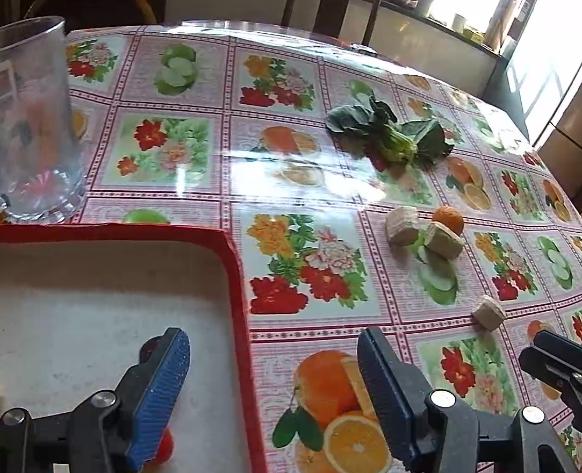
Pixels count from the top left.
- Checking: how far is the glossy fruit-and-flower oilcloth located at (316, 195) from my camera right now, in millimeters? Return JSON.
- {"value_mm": 303}
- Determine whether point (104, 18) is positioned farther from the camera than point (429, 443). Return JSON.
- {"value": true}
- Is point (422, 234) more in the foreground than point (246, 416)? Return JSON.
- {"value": false}
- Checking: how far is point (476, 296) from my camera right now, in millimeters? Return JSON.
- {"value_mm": 277}
